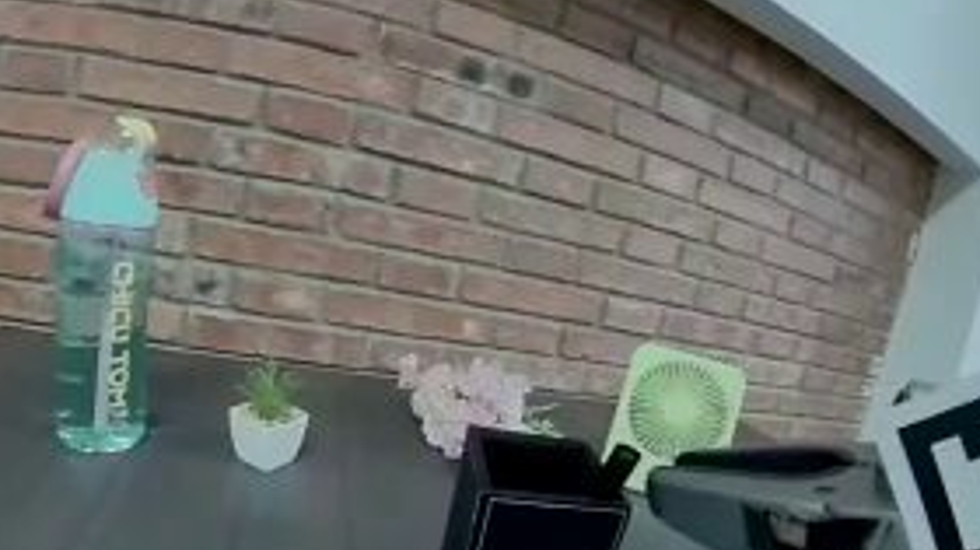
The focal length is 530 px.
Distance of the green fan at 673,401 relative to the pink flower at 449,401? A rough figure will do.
about 25 cm
